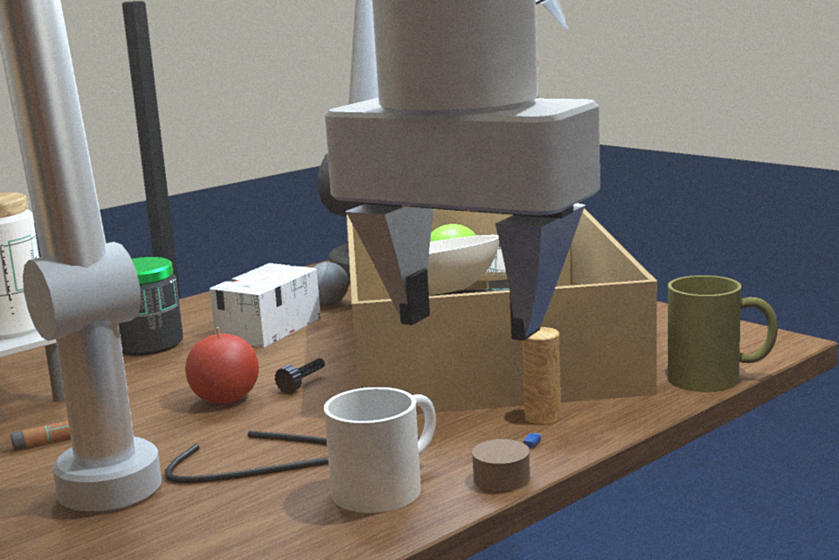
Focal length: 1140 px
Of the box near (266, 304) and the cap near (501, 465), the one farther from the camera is the box.
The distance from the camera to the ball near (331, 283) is one hundred forty-eight centimetres.
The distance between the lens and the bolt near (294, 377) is one hundred twenty centimetres.
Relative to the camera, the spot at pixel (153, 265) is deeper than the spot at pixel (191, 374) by nineteen centimetres.
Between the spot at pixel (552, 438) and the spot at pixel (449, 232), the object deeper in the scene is the spot at pixel (449, 232).
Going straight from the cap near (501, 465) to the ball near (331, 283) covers fifty-eight centimetres.
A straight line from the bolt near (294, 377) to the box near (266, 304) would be eighteen centimetres long.
